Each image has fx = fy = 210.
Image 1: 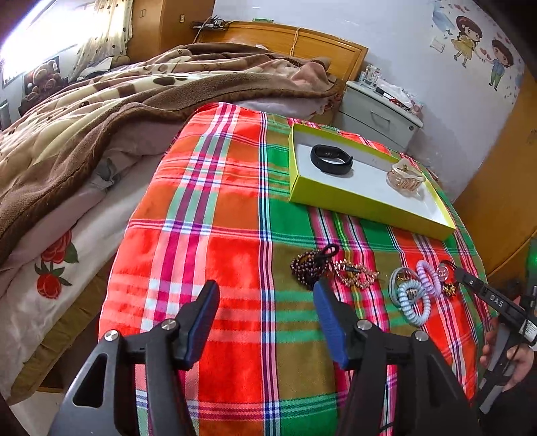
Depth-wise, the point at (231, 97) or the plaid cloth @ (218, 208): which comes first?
The plaid cloth @ (218, 208)
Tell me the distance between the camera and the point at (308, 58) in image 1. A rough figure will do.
~38 inches
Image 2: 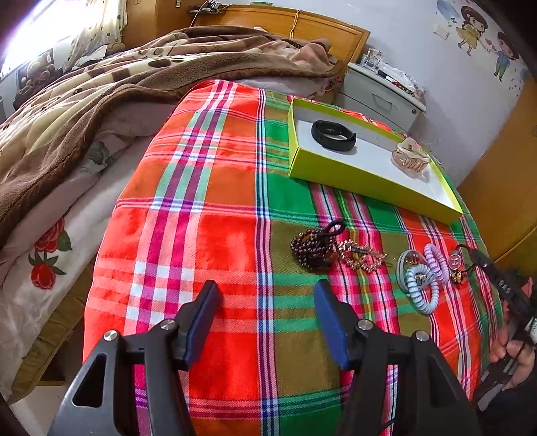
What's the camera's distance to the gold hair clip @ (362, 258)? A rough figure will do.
~6 inches
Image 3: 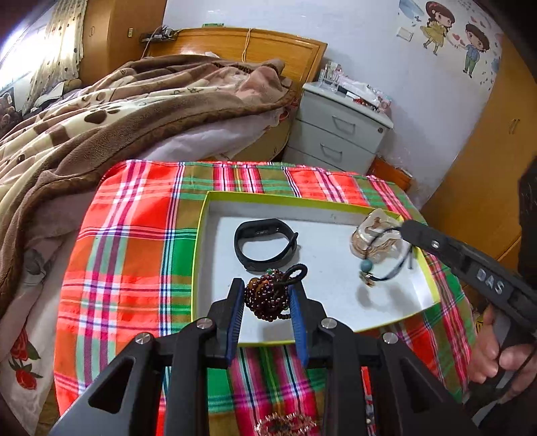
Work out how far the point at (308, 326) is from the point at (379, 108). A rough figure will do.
~40 inches
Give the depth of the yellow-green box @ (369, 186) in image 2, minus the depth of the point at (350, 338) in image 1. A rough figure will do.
5 inches
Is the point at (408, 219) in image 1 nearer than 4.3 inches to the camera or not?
No
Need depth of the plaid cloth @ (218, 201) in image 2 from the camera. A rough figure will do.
~6 inches
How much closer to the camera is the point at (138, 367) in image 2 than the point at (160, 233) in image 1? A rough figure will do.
3 inches
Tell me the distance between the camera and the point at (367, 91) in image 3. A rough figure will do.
~29 inches
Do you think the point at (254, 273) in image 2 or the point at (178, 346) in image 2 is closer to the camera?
The point at (178, 346) in image 2
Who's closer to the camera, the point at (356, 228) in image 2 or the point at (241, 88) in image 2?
The point at (356, 228) in image 2
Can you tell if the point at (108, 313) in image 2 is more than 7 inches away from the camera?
No
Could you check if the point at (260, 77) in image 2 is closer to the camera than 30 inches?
Yes
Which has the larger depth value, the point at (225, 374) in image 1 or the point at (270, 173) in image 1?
The point at (270, 173) in image 1
